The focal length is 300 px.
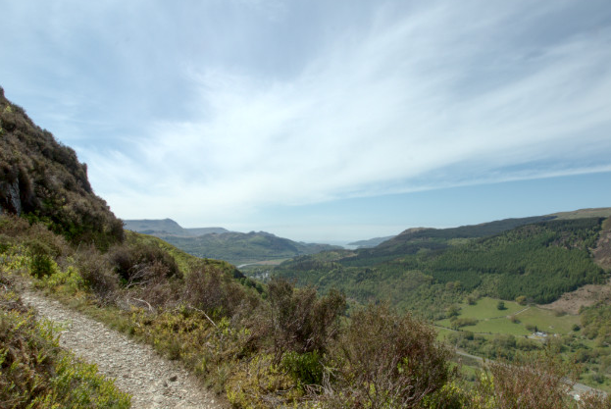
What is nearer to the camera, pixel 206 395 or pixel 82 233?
pixel 206 395

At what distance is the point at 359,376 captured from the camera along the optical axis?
4.99 metres

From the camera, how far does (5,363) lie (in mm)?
3800

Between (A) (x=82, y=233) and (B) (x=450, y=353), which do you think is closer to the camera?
(B) (x=450, y=353)

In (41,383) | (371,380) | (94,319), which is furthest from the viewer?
(94,319)

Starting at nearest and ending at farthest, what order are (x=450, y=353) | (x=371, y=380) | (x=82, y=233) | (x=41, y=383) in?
(x=41, y=383) → (x=371, y=380) → (x=450, y=353) → (x=82, y=233)

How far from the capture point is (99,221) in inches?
833

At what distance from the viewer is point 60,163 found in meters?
25.4

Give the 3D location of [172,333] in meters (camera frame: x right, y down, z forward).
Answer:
(-3.56, 3.53, 8.00)

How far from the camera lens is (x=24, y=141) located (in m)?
21.3

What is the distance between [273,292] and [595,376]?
94.9m

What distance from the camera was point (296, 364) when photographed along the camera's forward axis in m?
6.72

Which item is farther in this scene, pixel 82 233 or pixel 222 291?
pixel 82 233

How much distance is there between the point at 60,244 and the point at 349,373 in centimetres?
1362

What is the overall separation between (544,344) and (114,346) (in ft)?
31.7

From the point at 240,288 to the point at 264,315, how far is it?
3331 mm

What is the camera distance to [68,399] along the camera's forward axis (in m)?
4.09

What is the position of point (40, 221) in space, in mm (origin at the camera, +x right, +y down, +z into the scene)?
(-13780, 969, 16146)

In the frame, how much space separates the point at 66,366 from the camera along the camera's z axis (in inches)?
179

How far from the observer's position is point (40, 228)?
1346 cm

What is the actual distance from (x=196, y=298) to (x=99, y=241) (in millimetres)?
13200

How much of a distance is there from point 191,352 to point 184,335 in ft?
2.96

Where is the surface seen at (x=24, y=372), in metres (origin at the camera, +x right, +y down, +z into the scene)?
(-3.45, 2.09, 3.72)
